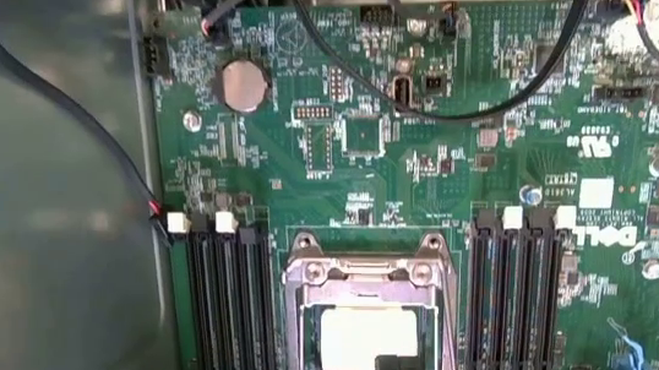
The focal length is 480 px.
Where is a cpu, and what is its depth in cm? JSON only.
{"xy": [368, 341], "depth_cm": 21.3}
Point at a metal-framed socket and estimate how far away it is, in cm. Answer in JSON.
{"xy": [298, 304], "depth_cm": 21.6}
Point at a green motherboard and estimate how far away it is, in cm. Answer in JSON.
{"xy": [533, 143], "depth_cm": 19.5}
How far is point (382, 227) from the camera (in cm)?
20.8
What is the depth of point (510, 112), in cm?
19.3
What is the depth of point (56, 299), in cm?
15.0
